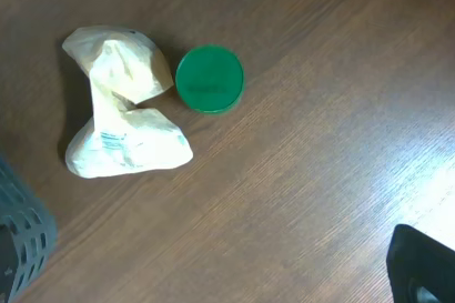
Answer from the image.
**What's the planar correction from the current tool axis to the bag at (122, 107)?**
The sideways and vertical offset from the gripper's axis to the bag at (122, 107) is 89 mm to the left and 82 mm down.

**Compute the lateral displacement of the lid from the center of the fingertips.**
Centering the tool tip on the lid calls for a sideways translation of 2 mm to the right.

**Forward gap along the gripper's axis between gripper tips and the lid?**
Projected onto the approach axis, the distance from the fingertips to the lid comes to 257 mm.

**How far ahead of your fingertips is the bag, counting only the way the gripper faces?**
In the pointing direction, the distance still to close between the jaws and the bag is 277 mm.

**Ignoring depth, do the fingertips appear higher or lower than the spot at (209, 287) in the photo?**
The fingertips are higher in the photo.

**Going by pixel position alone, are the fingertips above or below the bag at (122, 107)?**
The fingertips appear below the bag at (122, 107) in the shot.

